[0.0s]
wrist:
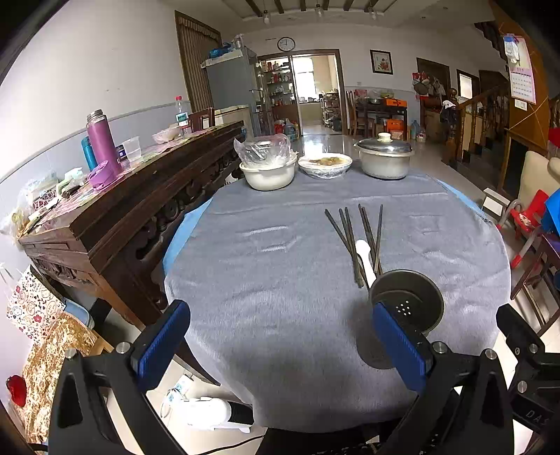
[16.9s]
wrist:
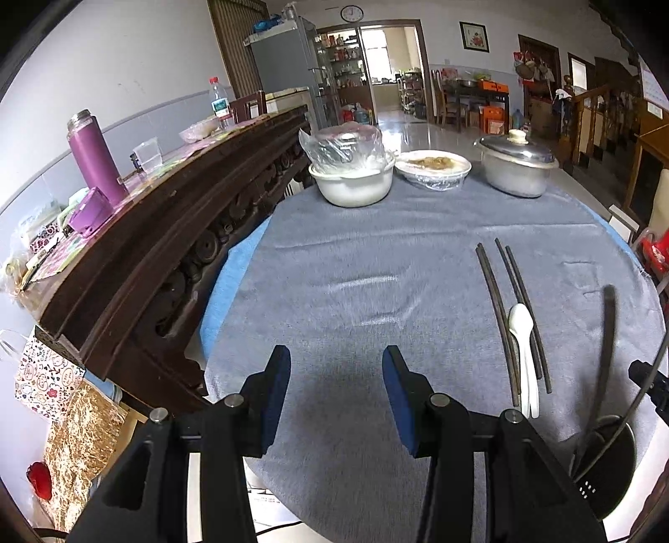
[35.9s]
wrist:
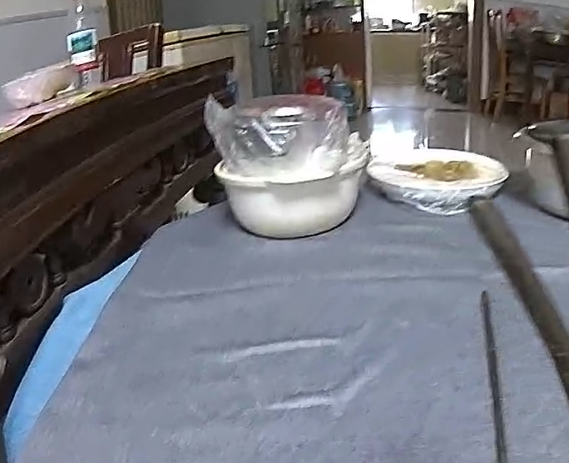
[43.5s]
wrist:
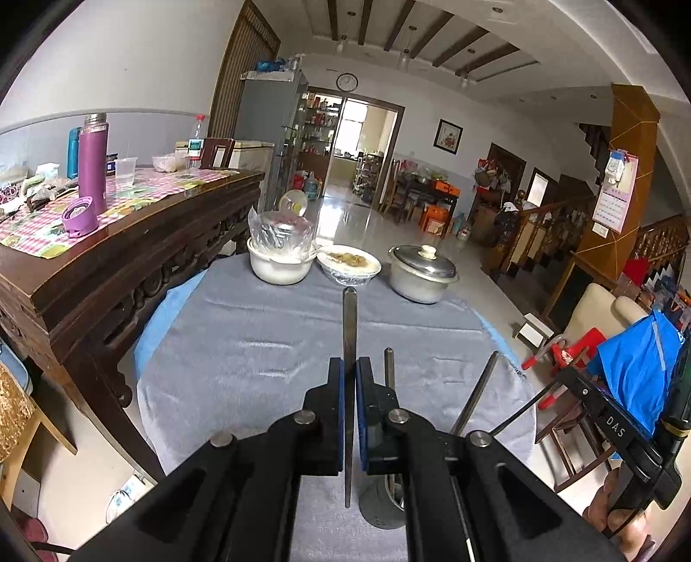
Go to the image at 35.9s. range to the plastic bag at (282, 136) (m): 0.55
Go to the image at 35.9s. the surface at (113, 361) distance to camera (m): 0.42
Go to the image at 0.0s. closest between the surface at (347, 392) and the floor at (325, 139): surface at (347, 392)
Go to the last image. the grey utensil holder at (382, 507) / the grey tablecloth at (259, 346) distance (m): 0.34
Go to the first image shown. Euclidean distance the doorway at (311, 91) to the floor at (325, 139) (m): 1.37
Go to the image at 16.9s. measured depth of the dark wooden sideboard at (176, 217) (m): 0.32
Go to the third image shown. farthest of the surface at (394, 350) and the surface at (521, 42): surface at (521, 42)
